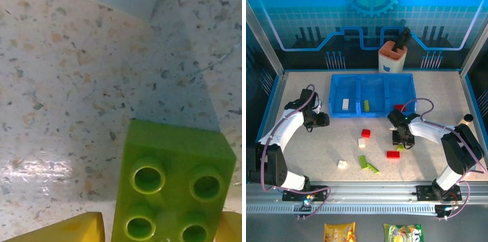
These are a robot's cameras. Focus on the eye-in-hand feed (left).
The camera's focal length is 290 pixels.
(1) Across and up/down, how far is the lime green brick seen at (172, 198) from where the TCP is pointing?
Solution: 0.4cm to the right, then 1.6cm up
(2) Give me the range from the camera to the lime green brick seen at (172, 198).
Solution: 8.2cm
